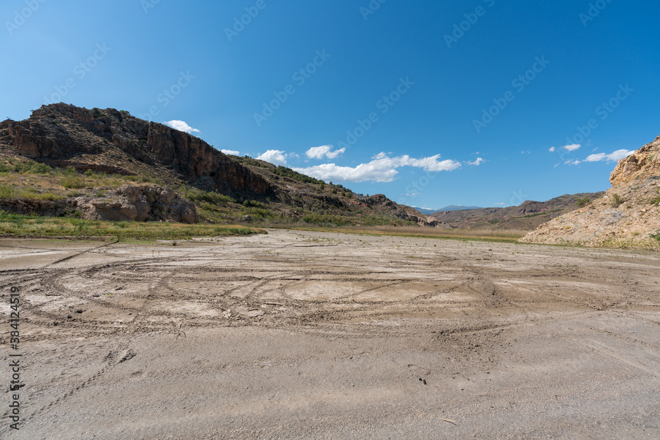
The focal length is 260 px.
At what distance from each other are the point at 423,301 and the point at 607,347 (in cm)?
285

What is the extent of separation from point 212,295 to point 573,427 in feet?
19.4

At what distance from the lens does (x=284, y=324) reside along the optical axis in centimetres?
446

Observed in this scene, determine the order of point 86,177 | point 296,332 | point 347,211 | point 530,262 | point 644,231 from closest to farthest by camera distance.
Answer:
point 296,332 < point 530,262 < point 644,231 < point 86,177 < point 347,211

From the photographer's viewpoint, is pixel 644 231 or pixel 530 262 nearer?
pixel 530 262

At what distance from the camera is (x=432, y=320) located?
15.8 ft

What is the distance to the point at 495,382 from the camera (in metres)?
3.02

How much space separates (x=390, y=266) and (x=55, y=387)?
9331mm

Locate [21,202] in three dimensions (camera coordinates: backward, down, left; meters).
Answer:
(-19.02, -1.29, 22.40)

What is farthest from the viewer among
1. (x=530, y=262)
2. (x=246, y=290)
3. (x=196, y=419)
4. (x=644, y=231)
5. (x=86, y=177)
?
(x=86, y=177)

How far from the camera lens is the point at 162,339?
3754 millimetres

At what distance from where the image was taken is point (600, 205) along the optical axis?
87.5ft

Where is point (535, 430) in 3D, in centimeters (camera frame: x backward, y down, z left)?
(-230, 185, -181)

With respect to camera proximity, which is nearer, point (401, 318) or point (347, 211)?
point (401, 318)

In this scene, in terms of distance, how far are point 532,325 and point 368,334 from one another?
3.06 m

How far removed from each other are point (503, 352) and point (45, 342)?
637cm

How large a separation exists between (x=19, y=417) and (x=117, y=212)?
26.0 metres

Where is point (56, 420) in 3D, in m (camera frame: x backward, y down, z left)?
(-2.21, 1.69, 2.31)

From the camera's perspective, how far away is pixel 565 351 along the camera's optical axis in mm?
3811

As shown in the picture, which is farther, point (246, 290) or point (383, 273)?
point (383, 273)

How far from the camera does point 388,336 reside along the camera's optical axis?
164 inches

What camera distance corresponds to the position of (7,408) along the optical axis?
236 cm

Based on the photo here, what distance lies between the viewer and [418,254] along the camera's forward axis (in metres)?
14.8
